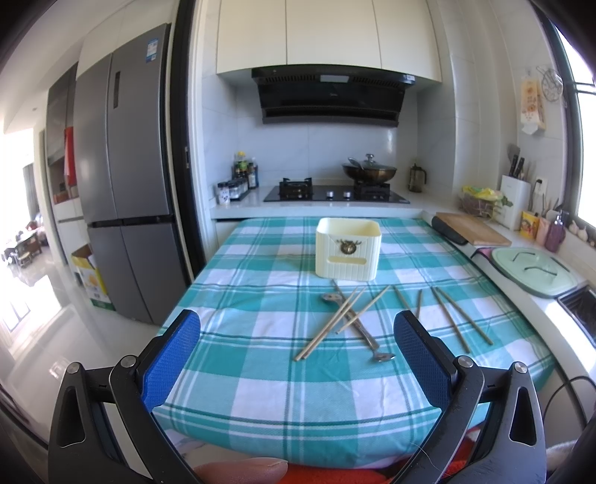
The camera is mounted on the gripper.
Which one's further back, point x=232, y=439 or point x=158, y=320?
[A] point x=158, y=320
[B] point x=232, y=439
A
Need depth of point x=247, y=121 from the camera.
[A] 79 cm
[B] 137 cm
B
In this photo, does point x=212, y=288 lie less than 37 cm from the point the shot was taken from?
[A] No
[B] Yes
A
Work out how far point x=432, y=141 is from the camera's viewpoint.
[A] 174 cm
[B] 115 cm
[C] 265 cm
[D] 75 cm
B
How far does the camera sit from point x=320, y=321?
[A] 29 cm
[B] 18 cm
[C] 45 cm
C
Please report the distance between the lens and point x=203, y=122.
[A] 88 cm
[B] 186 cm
A
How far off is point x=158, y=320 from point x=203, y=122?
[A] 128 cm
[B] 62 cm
A
